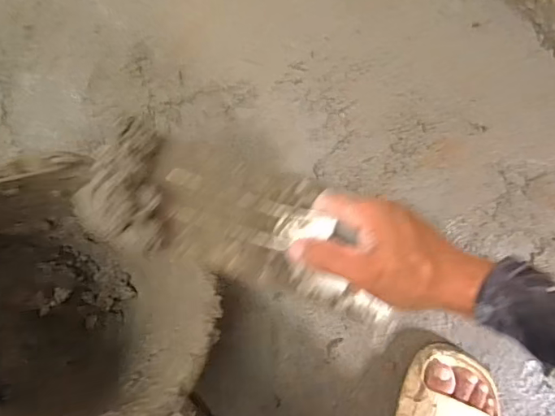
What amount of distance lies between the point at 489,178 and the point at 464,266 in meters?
0.302

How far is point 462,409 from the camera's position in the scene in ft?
1.841

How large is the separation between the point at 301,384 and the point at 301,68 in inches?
15.24

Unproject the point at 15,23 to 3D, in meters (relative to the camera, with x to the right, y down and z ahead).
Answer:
(-0.312, -0.220, 0.603)

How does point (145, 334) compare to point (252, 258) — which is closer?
point (252, 258)

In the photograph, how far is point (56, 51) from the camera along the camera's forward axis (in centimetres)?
60.5

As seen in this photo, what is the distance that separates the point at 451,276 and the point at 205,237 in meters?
0.194

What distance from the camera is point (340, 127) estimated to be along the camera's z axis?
2.022 feet

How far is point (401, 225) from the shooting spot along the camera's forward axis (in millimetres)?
376

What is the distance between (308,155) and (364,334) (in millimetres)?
230

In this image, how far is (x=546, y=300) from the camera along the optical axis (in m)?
0.333

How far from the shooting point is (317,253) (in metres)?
0.377

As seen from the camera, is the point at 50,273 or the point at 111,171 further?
the point at 50,273

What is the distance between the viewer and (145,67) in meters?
0.609

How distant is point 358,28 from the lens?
628mm

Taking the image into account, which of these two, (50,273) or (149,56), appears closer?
(50,273)

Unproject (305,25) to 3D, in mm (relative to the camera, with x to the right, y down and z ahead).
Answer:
(35, -228, 622)

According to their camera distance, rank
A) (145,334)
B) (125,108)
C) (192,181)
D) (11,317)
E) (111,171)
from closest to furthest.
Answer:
(111,171) → (192,181) → (11,317) → (145,334) → (125,108)

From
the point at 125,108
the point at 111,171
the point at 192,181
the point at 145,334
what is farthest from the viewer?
the point at 125,108

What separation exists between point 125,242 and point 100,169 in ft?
0.186

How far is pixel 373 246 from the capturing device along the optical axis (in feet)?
1.215

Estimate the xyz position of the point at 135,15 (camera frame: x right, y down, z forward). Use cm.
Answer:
(-17.3, -23.4, 61.2)

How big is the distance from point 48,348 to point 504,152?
0.573 meters
